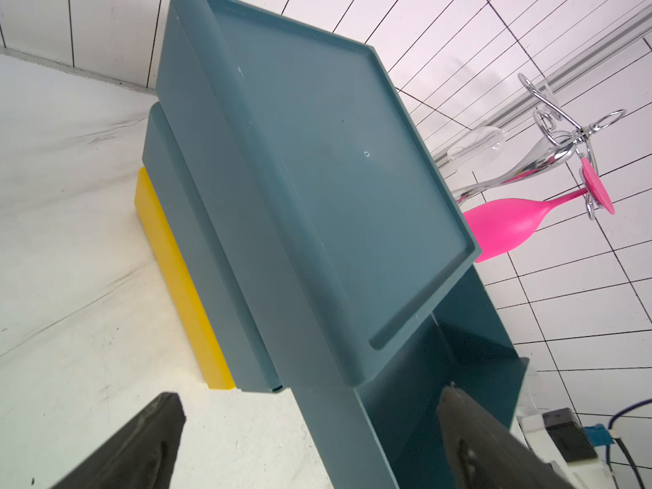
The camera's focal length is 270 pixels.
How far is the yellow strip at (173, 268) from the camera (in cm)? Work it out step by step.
True span ~ 19.5 cm
Opposite edges: (137, 179), (223, 389)
Span in pixels = sqrt((223 - 137)**2 + (389 - 179)**2) = 227 px
Distance from the camera = focal length * true span / span in pixels = 270 * 19.5 / 227 = 23.2 cm
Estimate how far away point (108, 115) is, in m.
0.320
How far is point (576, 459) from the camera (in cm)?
25.6
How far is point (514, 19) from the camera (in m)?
0.453
